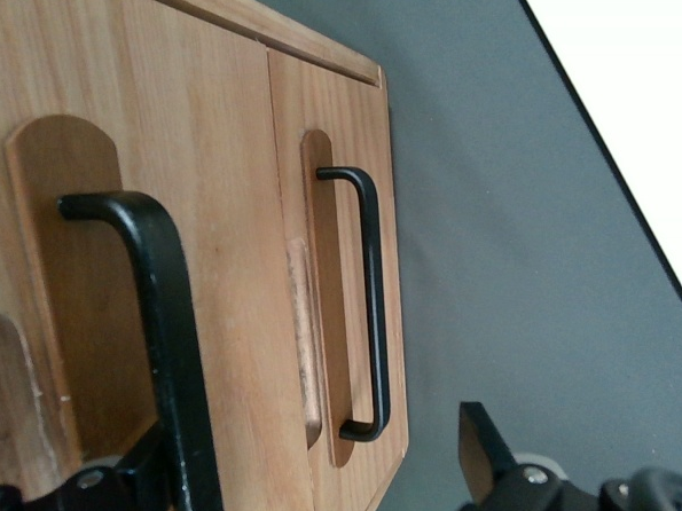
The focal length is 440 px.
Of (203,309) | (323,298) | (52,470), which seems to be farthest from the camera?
(323,298)

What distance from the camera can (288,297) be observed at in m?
0.24

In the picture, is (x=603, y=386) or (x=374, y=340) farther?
(x=603, y=386)

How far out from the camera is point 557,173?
319mm

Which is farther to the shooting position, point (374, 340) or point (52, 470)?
point (374, 340)

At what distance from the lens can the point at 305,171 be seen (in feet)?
0.82

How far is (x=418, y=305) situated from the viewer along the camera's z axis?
1.285 ft

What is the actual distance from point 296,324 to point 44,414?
13.3 centimetres

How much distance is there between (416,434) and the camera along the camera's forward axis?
420 millimetres

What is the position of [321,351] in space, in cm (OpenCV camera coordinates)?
(-1.2, 5.7, 26.4)

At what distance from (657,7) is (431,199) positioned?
0.19 metres

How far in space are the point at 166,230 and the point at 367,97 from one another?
24.2 centimetres

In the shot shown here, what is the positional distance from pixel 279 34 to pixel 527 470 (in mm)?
223

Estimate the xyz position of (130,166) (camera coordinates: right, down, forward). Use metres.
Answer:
(-0.072, -0.030, 0.152)

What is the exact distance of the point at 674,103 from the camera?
27.8 cm

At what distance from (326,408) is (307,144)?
15.8 centimetres

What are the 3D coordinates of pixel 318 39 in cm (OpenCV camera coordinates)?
(-1.4, -13.1, 26.8)

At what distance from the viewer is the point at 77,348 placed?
13.0cm

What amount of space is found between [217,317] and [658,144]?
0.30m

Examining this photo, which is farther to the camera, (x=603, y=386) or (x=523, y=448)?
(x=523, y=448)

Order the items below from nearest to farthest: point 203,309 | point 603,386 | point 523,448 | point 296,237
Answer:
point 203,309 → point 296,237 → point 603,386 → point 523,448

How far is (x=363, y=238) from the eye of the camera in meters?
0.25

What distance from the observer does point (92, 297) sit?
134 mm
